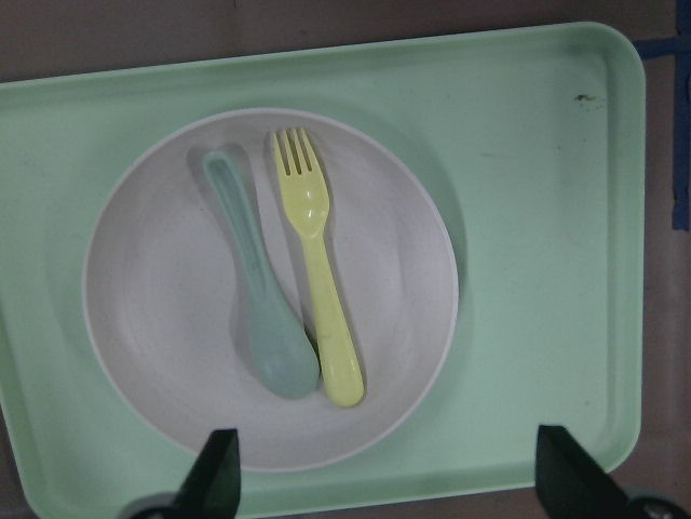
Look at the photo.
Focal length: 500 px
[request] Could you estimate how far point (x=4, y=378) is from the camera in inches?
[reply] 11.4 inches
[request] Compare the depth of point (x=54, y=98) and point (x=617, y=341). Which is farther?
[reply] point (x=617, y=341)
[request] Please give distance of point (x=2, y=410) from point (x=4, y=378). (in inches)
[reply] 0.7 inches
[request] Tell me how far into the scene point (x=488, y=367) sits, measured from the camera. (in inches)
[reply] 12.1 inches
